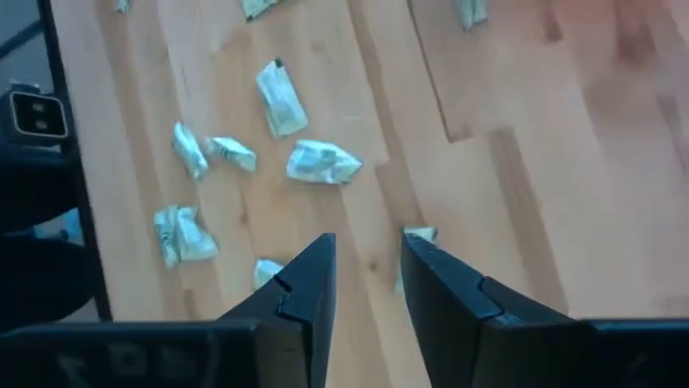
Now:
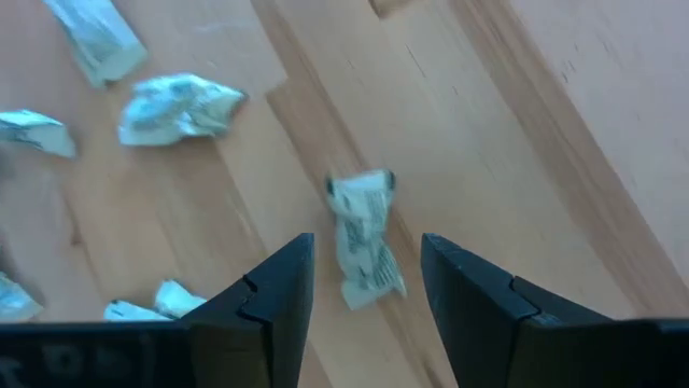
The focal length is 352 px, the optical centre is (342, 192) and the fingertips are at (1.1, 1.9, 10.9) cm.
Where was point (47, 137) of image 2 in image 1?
[245, 160]
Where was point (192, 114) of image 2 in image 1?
[332, 171]
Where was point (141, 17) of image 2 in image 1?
[310, 103]
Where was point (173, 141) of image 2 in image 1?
[317, 181]
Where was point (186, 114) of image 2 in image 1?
[329, 170]
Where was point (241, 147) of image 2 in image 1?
[354, 193]
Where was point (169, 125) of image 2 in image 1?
[318, 173]
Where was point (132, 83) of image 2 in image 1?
[297, 139]
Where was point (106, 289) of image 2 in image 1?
[257, 251]
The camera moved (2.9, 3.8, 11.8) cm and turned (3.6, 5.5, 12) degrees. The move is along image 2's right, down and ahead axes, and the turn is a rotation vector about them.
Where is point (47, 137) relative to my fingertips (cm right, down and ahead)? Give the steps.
In image 1: (245, 160)
Lens distortion: small
With the camera's turn undone = (245, 160) rotated by (-3.6, -5.5, -12) degrees = (206, 206)
Disparity in x = 206 - 47 = 159 px
Pixels from centre = 206 - 342 = -136 px
Depth = (focal length * move right - pixels from centre * move ahead) / disparity = (352 * 2.9 - (-136) * 11.8) / 159 = (1020.8 - (-1604.8)) / 159 = 2625.6 / 159 = 16.5 cm
Right of the camera ≈ -14.0 cm
Down from the camera ≈ -2.6 cm
Offset = (right, down, depth) - fingertips = (-14.0, -2.6, 16.5) - (1.1, 1.9, 10.9) = (-15.1, -4.5, 5.6) cm
Would closing now pinch that exact spot? no
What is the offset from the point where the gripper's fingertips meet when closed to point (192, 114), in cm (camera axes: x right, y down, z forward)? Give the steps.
In image 1: (332, 171)
Lens distortion: small
With the camera's turn undone = (332, 171) rotated by (-3.6, -5.5, -12) degrees = (296, 199)
Disparity in x = 296 - 192 = 104 px
Pixels from centre = 296 - 342 = -46 px
Depth = (focal length * move right - pixels from centre * move ahead) / disparity = (352 * 2.9 - (-46) * 11.8) / 104 = (1020.8 - (-542.8)) / 104 = 1563.6 / 104 = 15.0 cm
Right of the camera = (x - centre x) * depth / focal length = (192 - 342) * 15.0 / 352 = -6.4 cm
Down from the camera = (y - centre y) * depth / focal length = (114 - 192) * 15.0 / 352 = -3.3 cm
Offset = (right, down, depth) - fingertips = (-6.4, -3.3, 15.0) - (1.1, 1.9, 10.9) = (-7.5, -5.2, 4.1) cm
Would closing now pinch that exact spot? no
